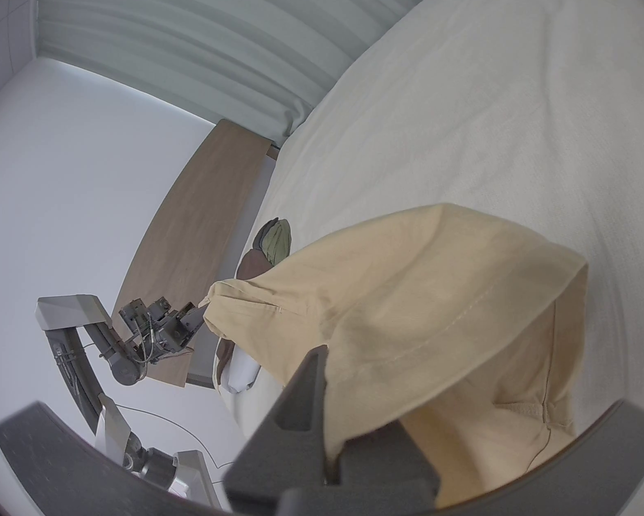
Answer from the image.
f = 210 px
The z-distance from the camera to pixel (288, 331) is 9.9 in.
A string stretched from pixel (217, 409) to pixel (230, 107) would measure 63.9 in.
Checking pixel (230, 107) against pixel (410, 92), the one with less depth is pixel (410, 92).
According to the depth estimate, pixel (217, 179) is 42.1 in from the camera.
